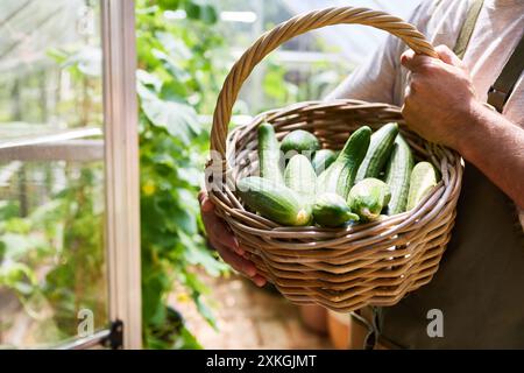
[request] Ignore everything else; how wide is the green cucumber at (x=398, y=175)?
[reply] 3.5 cm
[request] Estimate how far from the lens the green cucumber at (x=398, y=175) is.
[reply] 114.7 cm
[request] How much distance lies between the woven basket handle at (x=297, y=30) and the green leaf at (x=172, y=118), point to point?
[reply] 69.6 cm
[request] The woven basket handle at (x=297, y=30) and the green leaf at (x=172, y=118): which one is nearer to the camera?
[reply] The woven basket handle
